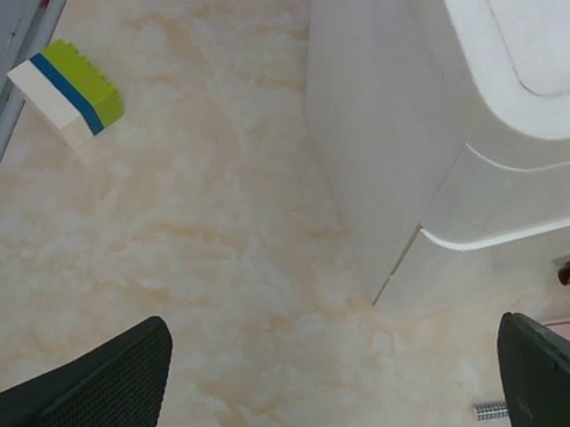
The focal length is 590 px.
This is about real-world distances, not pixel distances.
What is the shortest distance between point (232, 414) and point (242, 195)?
0.16 m

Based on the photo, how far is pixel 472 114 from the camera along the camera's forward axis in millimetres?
192

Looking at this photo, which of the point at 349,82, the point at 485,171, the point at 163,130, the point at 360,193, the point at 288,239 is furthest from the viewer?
the point at 163,130

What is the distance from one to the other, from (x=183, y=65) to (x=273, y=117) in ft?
0.28

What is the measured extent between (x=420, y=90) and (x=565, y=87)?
60 millimetres

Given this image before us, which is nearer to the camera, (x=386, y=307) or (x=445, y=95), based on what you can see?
(x=445, y=95)

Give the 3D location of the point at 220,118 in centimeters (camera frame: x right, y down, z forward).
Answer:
(-4.9, -7.4, 47.5)

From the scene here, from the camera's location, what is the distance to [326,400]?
0.39 m

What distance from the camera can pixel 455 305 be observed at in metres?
0.40

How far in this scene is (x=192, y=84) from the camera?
487mm

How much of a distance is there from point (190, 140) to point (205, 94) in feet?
0.14

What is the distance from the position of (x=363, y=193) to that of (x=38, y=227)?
0.24 metres

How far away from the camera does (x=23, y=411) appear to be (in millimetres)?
87

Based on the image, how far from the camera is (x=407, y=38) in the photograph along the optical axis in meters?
0.23

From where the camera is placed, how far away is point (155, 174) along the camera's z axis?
0.46 meters

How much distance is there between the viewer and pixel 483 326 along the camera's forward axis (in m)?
0.41

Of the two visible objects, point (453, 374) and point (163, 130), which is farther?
point (163, 130)

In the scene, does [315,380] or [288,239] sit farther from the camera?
[288,239]

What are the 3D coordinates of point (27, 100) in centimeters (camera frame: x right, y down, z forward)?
(-19.8, -8.6, 47.7)

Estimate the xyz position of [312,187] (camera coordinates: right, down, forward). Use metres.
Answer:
(0.022, -0.019, 0.451)

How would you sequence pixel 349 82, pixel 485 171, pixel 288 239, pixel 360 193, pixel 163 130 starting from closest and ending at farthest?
pixel 485 171 < pixel 349 82 < pixel 360 193 < pixel 288 239 < pixel 163 130

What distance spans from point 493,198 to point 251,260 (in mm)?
231

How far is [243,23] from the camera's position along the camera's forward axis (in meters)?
0.51
